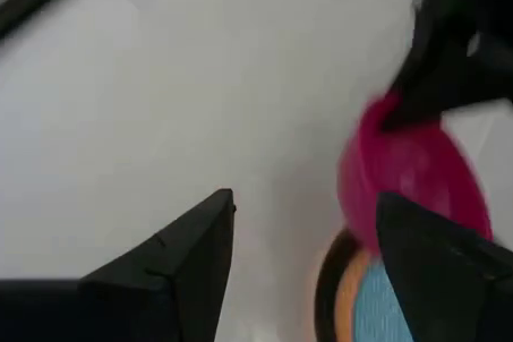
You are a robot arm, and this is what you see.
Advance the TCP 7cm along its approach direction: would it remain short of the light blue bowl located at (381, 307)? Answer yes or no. Yes.
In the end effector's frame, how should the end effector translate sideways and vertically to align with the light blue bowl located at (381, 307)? Move the gripper 7.7cm right and 18.1cm down.
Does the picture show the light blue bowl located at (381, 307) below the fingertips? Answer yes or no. Yes.
